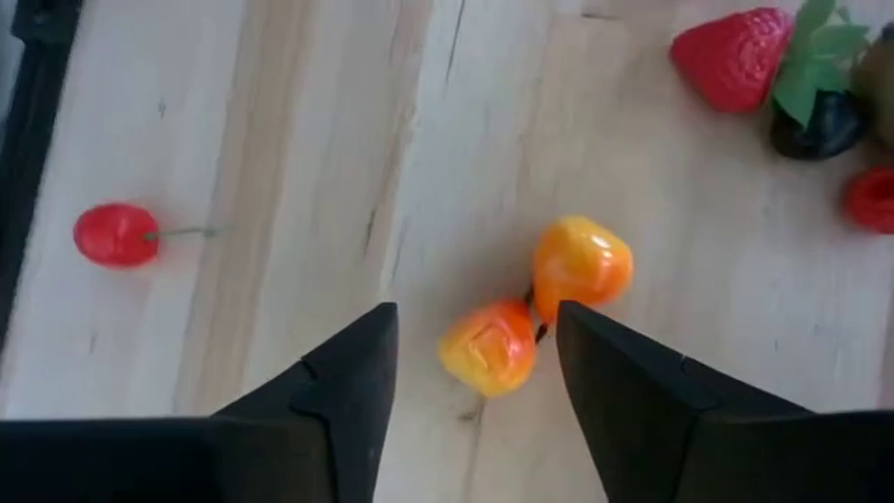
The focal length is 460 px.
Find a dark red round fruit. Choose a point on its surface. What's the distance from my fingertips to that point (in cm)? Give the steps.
Where the fingertips would meet: at (489, 328), depth ≈ 10.9 cm
Dark red round fruit: at (116, 225), depth ≈ 16.2 cm
Forward = object depth - fingertip depth = 16.2 - 10.9 = 5.3 cm
Right of the fingertips ≈ -12.9 cm
Down from the fingertips ≈ -2.7 cm
Total distance = sqrt(forward^2 + right^2 + down^2) = sqrt(5.3^2 + (-12.9)^2 + (-2.7)^2) = 14.2 cm
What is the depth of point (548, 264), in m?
0.141
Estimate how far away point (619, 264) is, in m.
0.140
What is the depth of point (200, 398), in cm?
16.9
